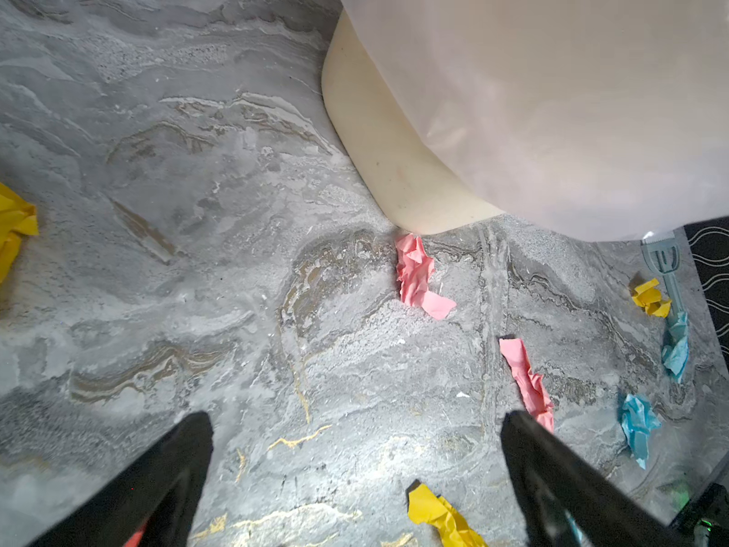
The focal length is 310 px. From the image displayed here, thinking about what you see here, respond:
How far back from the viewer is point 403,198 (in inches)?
9.52

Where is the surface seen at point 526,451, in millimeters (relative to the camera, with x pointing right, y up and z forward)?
(43, -44, 85)

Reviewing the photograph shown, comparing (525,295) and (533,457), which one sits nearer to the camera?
(533,457)

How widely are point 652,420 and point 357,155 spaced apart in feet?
1.503

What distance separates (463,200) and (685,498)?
1.786 ft

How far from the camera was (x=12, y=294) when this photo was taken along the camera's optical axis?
0.166 m

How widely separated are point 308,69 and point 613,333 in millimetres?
479

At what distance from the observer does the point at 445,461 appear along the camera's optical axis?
0.276 meters

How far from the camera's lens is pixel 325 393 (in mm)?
236

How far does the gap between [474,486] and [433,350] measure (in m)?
0.118

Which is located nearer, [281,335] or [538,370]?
[281,335]

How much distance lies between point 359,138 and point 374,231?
0.245 feet

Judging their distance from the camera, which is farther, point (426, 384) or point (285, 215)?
point (426, 384)

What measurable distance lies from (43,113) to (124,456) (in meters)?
0.200

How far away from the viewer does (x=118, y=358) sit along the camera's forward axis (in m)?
0.183

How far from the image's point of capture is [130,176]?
0.196m

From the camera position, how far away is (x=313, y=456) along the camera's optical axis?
22.7 cm

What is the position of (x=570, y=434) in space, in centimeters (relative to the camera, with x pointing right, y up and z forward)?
(22.8, -16.6, 35.2)

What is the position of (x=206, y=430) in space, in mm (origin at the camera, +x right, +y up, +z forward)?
(-47, -43, 92)

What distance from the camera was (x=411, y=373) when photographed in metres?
0.272

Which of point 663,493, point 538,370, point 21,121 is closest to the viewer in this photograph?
point 21,121

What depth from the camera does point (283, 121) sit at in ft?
0.816

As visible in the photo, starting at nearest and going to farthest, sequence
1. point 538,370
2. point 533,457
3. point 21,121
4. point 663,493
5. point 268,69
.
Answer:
point 533,457
point 21,121
point 268,69
point 538,370
point 663,493
